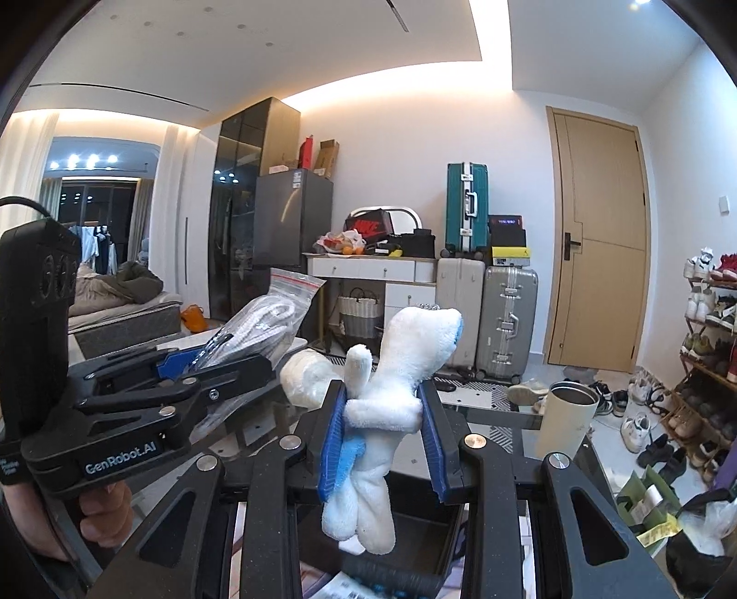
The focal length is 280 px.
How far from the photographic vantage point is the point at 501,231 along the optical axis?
166.2 cm

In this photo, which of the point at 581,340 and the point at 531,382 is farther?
the point at 581,340

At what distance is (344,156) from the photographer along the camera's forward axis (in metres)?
2.306

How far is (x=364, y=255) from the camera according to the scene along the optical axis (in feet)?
6.344

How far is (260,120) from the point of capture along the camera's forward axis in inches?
81.18

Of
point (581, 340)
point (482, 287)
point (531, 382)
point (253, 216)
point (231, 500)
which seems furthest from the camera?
point (253, 216)

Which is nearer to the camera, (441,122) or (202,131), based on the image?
(441,122)

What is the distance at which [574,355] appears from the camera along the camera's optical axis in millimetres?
1904

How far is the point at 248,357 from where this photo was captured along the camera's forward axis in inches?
5.16

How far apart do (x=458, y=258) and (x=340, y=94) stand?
2151 mm

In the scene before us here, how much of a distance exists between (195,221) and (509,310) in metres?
3.275

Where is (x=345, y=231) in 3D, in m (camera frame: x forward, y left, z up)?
(2.245, 0.303, 0.727)

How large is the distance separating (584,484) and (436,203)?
230.4 centimetres

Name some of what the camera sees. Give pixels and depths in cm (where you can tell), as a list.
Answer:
- white plush toy [392,392]: 10.7 cm
- cream tumbler [569,417]: 30.6 cm
- glass table [523,419]

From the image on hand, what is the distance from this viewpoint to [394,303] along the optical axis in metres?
1.898

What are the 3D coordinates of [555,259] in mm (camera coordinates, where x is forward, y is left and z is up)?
(1842, -1327, 460)

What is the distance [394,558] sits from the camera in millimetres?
213

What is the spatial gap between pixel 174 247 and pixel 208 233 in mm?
731
